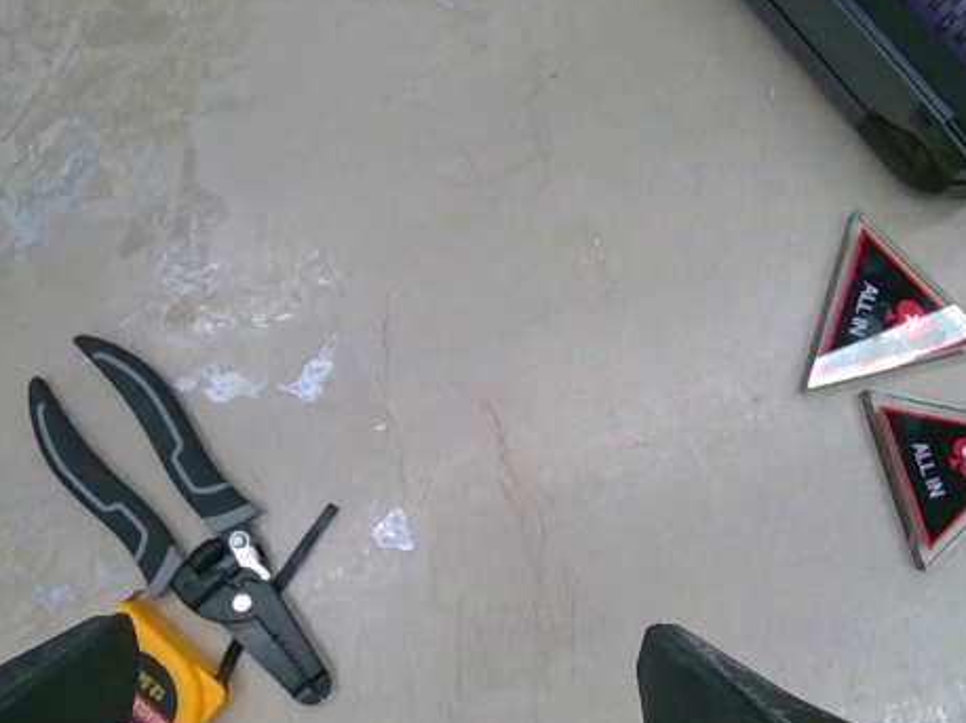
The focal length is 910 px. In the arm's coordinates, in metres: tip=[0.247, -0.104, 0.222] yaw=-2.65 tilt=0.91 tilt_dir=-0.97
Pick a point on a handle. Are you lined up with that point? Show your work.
Handle: at (148, 397)
Where the gripper would land if lowered straight down: (482, 581)
Gap right in the image: about -0.133 m
Gap up in the image: about 0.072 m
Image right, in the arm's axes = (cos(yaw), sin(yaw)) = (cos(-2.65), sin(-2.65)) = (-0.882, -0.472)
Image up, in the arm's axes = (-sin(yaw), cos(yaw)) = (0.472, -0.882)
Move = gap right * image right + gap up * image up = -0.133 * (-0.882, -0.472) + 0.072 * (0.472, -0.882) = (0.151, -0.001) m
Target = tip + move = (0.247, -0.104) + (0.151, -0.001) = (0.398, -0.105) m
Distance to move = sqrt(0.151^2 + (-0.001)^2) = 0.151 m
Lined up (within 0.02 m)? 0.151 >= 0.02, so no
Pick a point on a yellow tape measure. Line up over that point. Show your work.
Yellow tape measure: at (180, 698)
Where the gripper would land if lowered straight down: (482, 581)
Gap right in the image: about -0.115 m
Gap up in the image: about -0.046 m
Image right, in the arm's axes = (cos(yaw), sin(yaw)) = (cos(-2.65), sin(-2.65)) = (-0.882, -0.472)
Image up, in the arm's axes = (-sin(yaw), cos(yaw)) = (0.472, -0.882)
Move = gap right * image right + gap up * image up = -0.115 * (-0.882, -0.472) + (-0.046) * (0.472, -0.882) = (0.080, 0.095) m
Target = tip + move = (0.247, -0.104) + (0.080, 0.095) = (0.327, -0.009) m
Distance to move = sqrt(0.080^2 + 0.095^2) = 0.124 m
Lined up before moving (within 0.02 m)? 0.124 >= 0.02, so no
